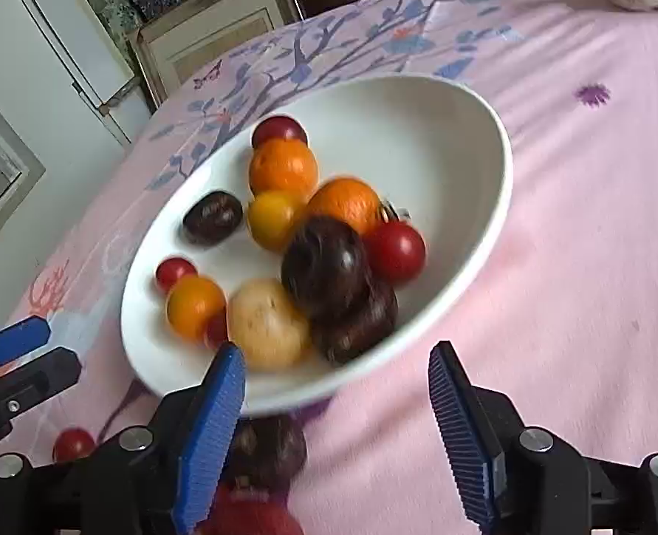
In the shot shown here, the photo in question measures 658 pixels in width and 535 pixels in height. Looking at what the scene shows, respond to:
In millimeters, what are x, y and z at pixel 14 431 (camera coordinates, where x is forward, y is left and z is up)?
(299, 265, -143)

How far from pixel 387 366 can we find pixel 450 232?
2.91 inches

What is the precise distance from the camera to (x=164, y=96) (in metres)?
1.429

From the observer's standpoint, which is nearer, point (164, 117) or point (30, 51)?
point (164, 117)

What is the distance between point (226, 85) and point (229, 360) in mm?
559

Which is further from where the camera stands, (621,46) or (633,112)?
(621,46)

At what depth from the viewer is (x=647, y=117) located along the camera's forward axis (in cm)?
21.6

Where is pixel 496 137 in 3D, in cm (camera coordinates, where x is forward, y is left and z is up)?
(21.3, -8.5, 6.5)

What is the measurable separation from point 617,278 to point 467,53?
0.266 m

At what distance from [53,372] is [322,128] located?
0.253 meters

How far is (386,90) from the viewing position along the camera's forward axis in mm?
304

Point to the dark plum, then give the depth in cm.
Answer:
(325, 264), 17.7 cm

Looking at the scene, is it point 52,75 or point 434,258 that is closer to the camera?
point 434,258

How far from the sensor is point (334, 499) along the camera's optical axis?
6.81 inches

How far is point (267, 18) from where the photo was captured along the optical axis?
115.3cm

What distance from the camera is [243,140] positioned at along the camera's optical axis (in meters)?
0.357

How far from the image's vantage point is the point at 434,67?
1.196ft

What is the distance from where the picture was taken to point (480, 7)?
40.4 cm
